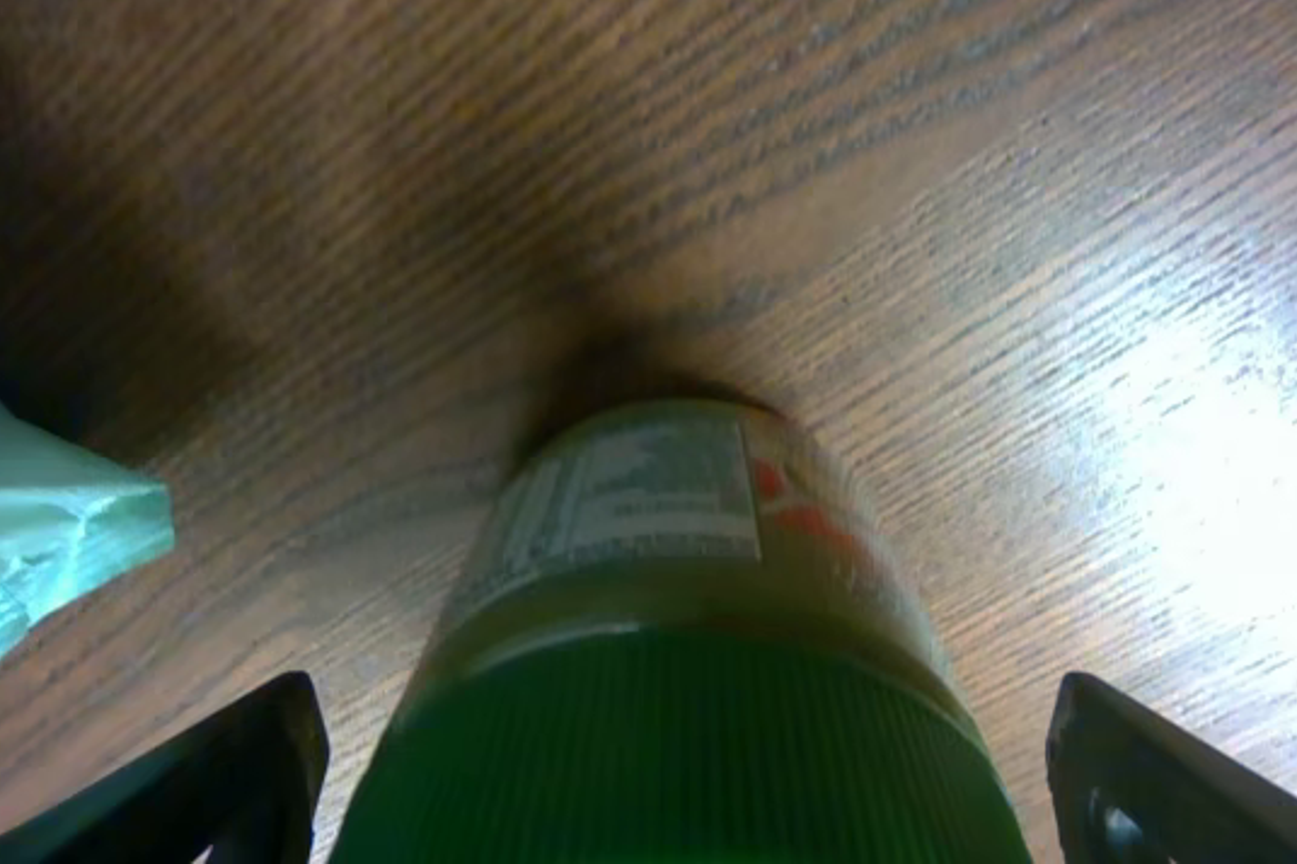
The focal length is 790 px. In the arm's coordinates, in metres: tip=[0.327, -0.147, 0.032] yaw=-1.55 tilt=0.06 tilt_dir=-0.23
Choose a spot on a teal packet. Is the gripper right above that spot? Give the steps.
Teal packet: pixel (44, 521)
Going straight down, the gripper lands at: (686, 542)
Gap right in the picture: about -0.089 m
Gap up in the picture: about 0.016 m
Picture right, in the arm's axes = (cos(yaw), sin(yaw)) = (cos(-1.55), sin(-1.55)) = (0.021, -1.000)
Picture up, in the arm's axes = (-sin(yaw), cos(yaw)) = (1.000, 0.021)
Move = gap right * picture right + gap up * picture up = -0.089 * (0.021, -1.000) + 0.016 * (1.000, 0.021) = (0.014, 0.089) m
New position = tip + move = (0.327, -0.147) + (0.014, 0.089) = (0.341, -0.058) m
Distance to move = sqrt(0.014^2 + 0.089^2) = 0.090 m
Lined up (within 0.02 m)? 0.090 >= 0.02, so no
